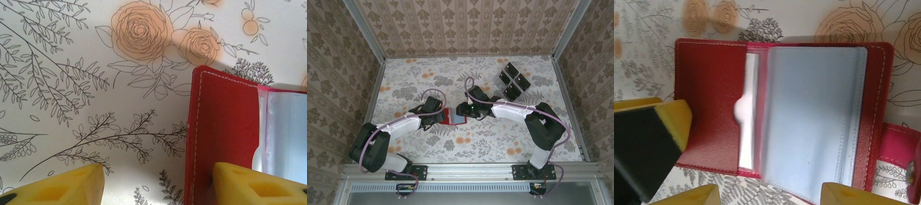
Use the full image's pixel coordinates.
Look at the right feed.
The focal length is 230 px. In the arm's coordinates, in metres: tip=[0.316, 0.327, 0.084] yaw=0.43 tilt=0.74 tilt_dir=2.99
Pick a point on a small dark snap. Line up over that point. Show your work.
Small dark snap: pixel (910, 173)
Where the gripper would land: (824, 160)
Gap right in the image ≈ 0.045 m
Gap up in the image ≈ 0.002 m
Image right, in the arm's axes = (cos(yaw), sin(yaw)) = (cos(0.43), sin(0.43)) = (0.909, 0.417)
Image up, in the arm's axes = (-sin(yaw), cos(yaw)) = (-0.417, 0.909)
Move = gap right × image right + gap up × image up = 0.045 × (0.909, 0.417) + 0.002 × (-0.417, 0.909) = (0.040, 0.021) m
New position = tip + move = (0.316, 0.327) + (0.040, 0.021) = (0.356, 0.348) m
Length of the move = √(0.040² + 0.021²) = 0.045 m
Lined up already (within 0.02 m)? 0.045 ≥ 0.02, so no
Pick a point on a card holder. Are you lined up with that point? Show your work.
Card holder: pixel (704, 101)
Where the gripper would land: (824, 160)
Gap right in the image ≈ -0.092 m
Gap up in the image ≈ 0.035 m
Image right, in the arm's axes = (cos(yaw), sin(yaw)) = (cos(0.43), sin(0.43)) = (0.909, 0.417)
Image up, in the arm's axes = (-sin(yaw), cos(yaw)) = (-0.417, 0.909)
Move = gap right × image right + gap up × image up = -0.092 × (0.909, 0.417) + 0.035 × (-0.417, 0.909) = (-0.098, -0.007) m
New position = tip + move = (0.316, 0.327) + (-0.098, -0.007) = (0.218, 0.320) m
Length of the move = √((-0.098)² + (-0.007)²) = 0.098 m
Lined up (within 0.02 m)? 0.098 ≥ 0.02, so no
